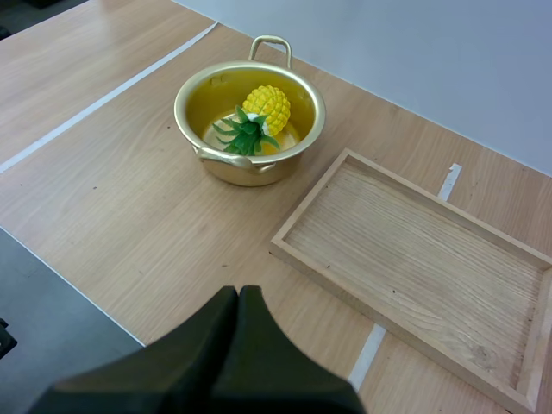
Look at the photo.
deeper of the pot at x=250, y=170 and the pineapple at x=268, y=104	The pineapple
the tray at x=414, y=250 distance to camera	358 mm
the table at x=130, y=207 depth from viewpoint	371 mm
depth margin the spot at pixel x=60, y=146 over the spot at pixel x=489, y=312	83 mm
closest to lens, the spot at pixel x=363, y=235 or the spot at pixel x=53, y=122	The spot at pixel x=363, y=235
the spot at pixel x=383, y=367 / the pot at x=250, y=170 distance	222 mm
